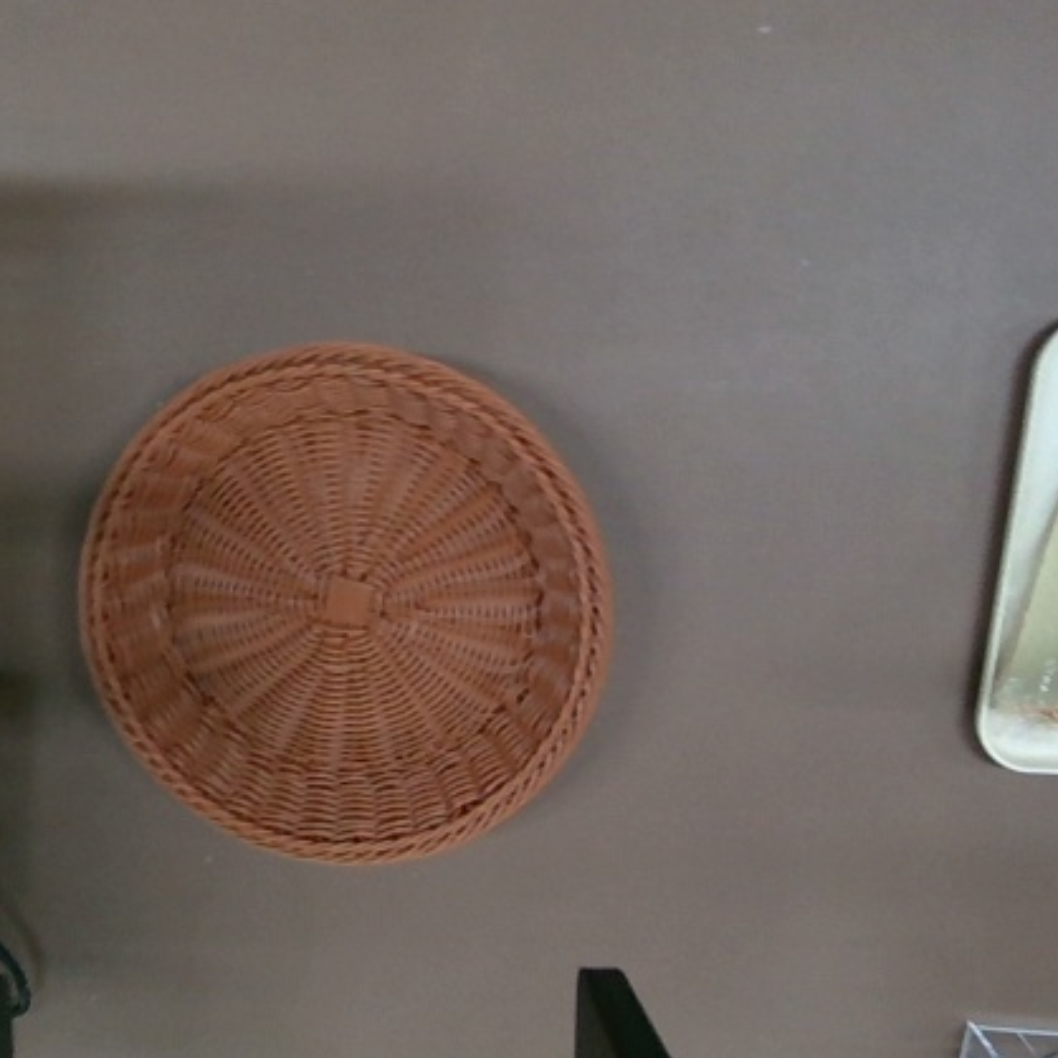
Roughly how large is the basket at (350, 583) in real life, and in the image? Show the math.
Actual size ≈ 28.9 cm
Edge pixels: (82, 603), (608, 603)
Size in the image = 608 - 82 = 526 px
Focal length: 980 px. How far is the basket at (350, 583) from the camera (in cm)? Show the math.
Distance = focal length × actual size / size in the image = 980 × 28.9 / 526 = 53.8 cm
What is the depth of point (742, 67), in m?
0.512
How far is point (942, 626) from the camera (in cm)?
57.1
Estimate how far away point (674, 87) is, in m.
0.516
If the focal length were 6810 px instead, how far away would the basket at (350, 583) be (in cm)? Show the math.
Distance = focal length × actual size / size in the image = 6810 × 28.9 / 526 = 374.2 cm
